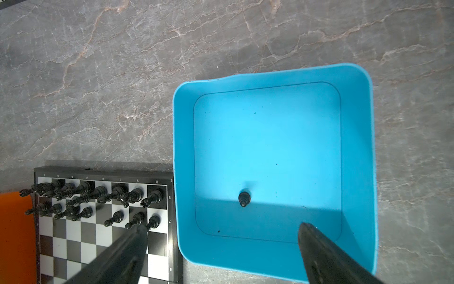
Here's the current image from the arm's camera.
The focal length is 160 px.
Q1. Would the test x > width / 2 evaluate to true for the blue tray at x=356, y=147?
A. yes
B. no
A1. A

Q2. Swinging the camera right or left: which one points it more away from the blue tray at x=356, y=147?
A. right
B. left
A2. B

